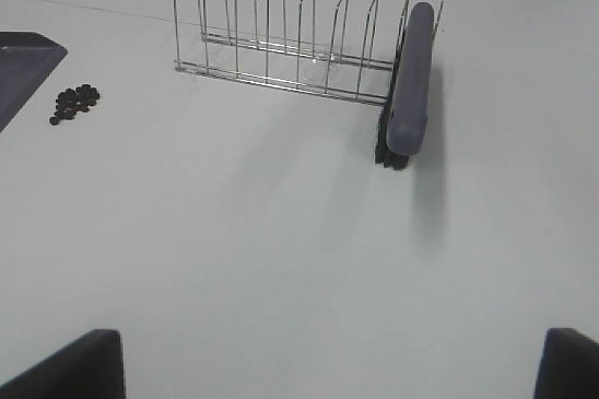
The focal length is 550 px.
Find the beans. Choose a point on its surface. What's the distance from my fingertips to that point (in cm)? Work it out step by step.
Where the fingertips would meet: pixel (332, 367), depth ~ 12.0 cm
Beans: pixel (75, 102), depth ~ 59.5 cm
Ahead = object depth - fingertip depth = 59.5 - 12.0 = 47.5 cm
Right of the fingertips ~ -27.6 cm
Down from the fingertips ~ -16.4 cm
Distance = sqrt(ahead**2 + right**2 + down**2) = sqrt(47.5**2 + (-27.6)**2 + (-16.4)**2) = 57.3 cm
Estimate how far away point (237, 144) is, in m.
0.572
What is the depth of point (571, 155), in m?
0.602
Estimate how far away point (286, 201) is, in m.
0.518
